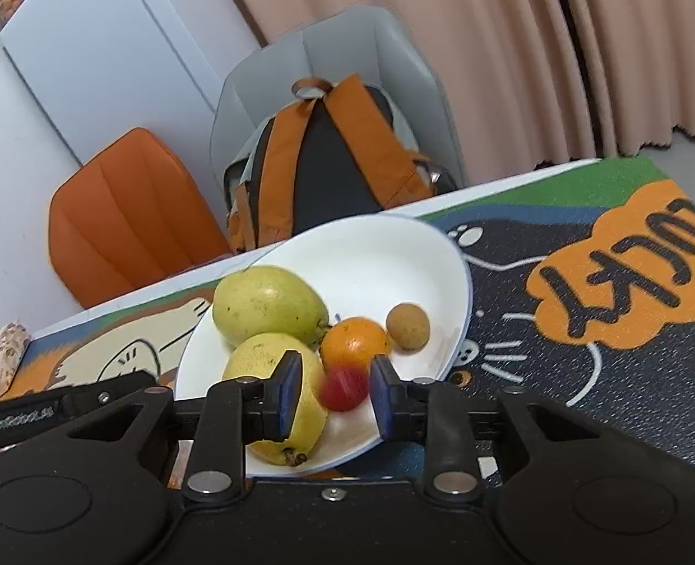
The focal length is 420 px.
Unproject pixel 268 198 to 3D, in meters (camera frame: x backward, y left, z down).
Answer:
(-0.636, 0.124, -0.130)

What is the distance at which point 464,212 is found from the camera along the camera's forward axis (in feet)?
1.086

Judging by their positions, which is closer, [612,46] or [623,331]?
[623,331]

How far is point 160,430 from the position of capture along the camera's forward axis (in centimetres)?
7.9

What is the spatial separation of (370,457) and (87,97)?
115.1cm

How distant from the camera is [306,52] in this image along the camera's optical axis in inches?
27.25

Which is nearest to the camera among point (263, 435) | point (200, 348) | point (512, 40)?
point (263, 435)

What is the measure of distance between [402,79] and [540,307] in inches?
18.84

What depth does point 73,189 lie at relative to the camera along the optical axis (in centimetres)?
94.7

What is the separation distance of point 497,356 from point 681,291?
0.121 m

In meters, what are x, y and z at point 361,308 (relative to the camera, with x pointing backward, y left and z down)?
(-0.291, -0.010, 0.018)

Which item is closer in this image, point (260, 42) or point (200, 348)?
point (200, 348)

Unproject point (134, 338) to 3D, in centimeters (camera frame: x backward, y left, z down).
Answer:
(-42.4, 23.8, 6.6)

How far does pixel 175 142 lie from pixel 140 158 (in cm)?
10.6

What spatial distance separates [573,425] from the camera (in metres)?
0.075

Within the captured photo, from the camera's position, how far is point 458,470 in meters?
0.063

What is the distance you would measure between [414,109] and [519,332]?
0.458 meters

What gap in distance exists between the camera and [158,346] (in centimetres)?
39.2

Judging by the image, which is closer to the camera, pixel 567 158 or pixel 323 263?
pixel 323 263

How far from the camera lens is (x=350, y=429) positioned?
0.688 ft

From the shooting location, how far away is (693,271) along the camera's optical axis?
0.619 ft

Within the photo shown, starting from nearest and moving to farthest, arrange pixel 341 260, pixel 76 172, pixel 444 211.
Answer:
pixel 341 260
pixel 444 211
pixel 76 172

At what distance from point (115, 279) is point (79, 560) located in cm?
114.6
